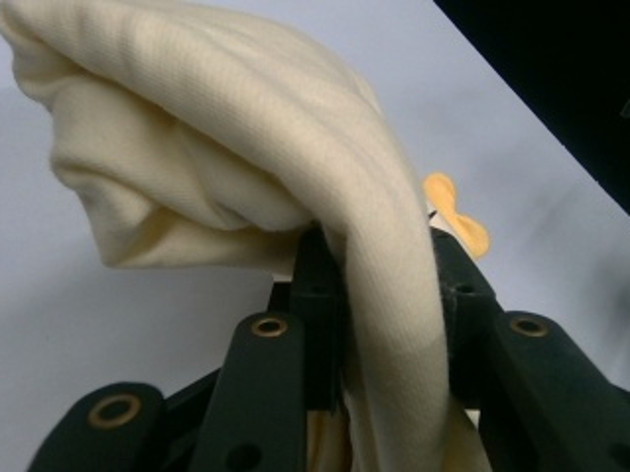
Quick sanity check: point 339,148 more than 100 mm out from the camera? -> No
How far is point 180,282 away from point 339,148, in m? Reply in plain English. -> From point 180,282 to point 339,148 it is 0.131 m.
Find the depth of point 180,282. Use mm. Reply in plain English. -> From the viewpoint of this photo, point 180,282 is 184 mm away.
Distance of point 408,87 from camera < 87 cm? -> Yes
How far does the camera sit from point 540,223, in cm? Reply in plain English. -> Measured from the camera, point 540,223 is 33.6 cm away.
